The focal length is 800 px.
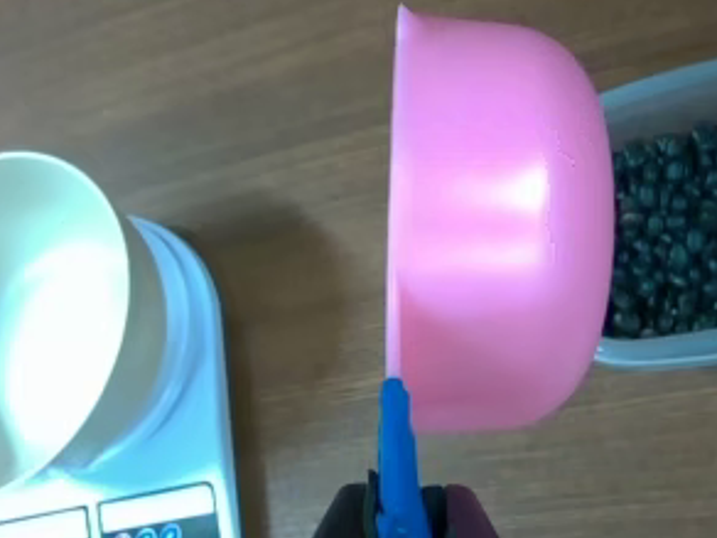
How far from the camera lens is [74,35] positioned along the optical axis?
21.90 inches

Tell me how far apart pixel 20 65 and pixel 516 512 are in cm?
44.6

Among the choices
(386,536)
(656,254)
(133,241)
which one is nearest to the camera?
(386,536)

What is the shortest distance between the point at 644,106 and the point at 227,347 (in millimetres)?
254

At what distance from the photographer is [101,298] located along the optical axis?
1.433 feet

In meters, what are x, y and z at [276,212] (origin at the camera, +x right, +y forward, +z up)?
(-0.046, 0.462, 0.033)

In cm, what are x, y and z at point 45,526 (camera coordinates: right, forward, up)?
(-16.3, 43.3, -13.4)

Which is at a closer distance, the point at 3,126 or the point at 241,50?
the point at 241,50

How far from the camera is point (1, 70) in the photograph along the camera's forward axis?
1.877ft

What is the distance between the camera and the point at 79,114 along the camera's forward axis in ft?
1.753

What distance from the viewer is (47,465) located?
1.139ft

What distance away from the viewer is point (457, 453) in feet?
1.282

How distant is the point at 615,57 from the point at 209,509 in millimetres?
314

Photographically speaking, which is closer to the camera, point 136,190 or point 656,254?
point 656,254

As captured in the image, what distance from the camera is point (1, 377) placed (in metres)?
0.449

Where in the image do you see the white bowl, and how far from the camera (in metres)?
[3,318], 0.456 metres

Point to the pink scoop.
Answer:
(492, 210)

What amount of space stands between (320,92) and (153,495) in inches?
9.51

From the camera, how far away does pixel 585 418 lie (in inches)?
14.74
